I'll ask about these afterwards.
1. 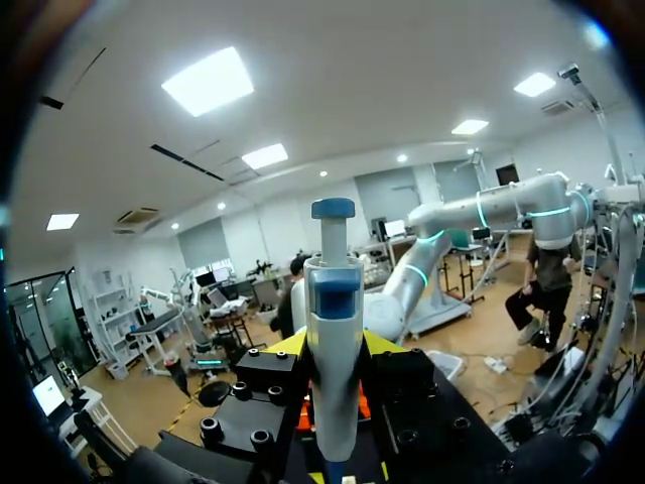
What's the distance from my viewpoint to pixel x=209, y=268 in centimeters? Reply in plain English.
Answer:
511 centimeters, roughly.
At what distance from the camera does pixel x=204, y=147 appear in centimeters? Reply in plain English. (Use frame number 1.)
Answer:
Pixel x=204, y=147 sits about 191 centimeters away.
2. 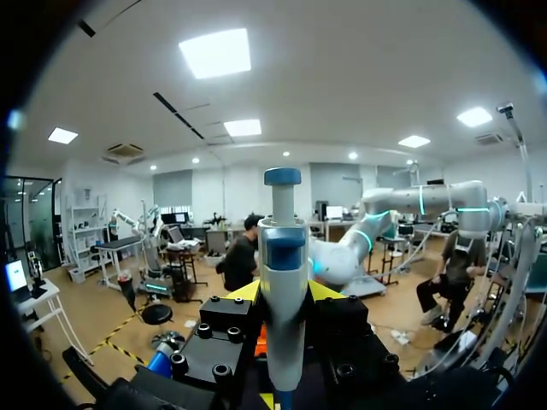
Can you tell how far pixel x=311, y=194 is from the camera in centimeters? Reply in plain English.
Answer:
That's 545 centimeters.
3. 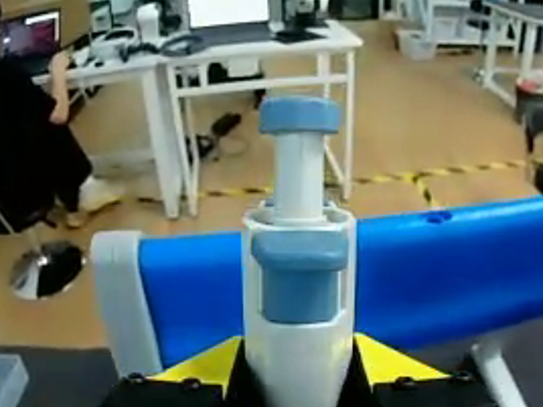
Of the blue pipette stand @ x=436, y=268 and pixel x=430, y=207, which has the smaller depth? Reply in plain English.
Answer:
Closer: the blue pipette stand @ x=436, y=268
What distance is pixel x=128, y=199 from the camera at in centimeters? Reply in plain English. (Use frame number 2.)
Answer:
388 centimeters from the camera.
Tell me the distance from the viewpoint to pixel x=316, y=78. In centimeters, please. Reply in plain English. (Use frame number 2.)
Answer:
158 centimeters from the camera.
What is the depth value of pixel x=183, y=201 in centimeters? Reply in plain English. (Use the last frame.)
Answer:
The camera is 209 centimeters from pixel x=183, y=201.
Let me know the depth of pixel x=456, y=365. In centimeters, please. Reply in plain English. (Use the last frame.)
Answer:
I'd estimate 40 centimeters.
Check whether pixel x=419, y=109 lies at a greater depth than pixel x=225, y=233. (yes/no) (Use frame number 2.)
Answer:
No
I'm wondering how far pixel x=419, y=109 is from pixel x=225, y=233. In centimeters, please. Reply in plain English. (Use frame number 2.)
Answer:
About 441 centimeters apart.
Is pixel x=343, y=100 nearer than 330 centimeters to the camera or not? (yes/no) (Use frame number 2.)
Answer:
Yes
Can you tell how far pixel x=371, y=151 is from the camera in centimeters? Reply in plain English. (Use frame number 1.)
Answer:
The depth is 366 centimeters.
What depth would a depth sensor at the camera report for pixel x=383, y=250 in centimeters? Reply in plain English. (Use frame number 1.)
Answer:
Somewhere near 503 centimeters.
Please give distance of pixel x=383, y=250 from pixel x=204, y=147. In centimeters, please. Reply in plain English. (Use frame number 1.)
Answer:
The distance is about 427 centimeters.
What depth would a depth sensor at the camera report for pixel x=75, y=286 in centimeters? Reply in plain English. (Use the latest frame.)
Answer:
I'd say 163 centimeters.
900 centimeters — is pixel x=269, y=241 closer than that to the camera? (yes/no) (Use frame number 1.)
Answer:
Yes
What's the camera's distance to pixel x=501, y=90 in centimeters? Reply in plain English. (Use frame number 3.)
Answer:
Estimated at 299 centimeters.
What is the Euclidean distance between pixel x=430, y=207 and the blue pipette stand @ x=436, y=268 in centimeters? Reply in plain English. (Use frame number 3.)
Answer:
186 centimeters
